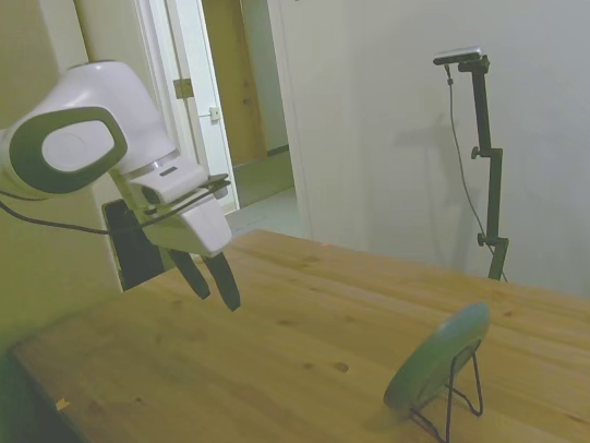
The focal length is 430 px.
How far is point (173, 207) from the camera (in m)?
0.50
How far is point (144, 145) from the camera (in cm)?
51.6
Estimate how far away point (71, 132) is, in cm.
44.3
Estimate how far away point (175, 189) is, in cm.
49.1
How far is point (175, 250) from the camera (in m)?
0.62
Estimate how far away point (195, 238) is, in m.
0.52
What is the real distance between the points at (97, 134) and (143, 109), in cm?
7.0
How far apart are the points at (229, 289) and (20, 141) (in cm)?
29.7
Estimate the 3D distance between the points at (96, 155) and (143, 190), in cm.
7.0
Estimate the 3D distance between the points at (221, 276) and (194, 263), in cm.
9.6
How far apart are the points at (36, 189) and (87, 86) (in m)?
0.12
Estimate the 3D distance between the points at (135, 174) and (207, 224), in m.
0.11
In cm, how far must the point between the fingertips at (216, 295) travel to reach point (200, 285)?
4.1
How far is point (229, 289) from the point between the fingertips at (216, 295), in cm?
5.4
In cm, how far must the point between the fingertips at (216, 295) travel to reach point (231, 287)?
5.5
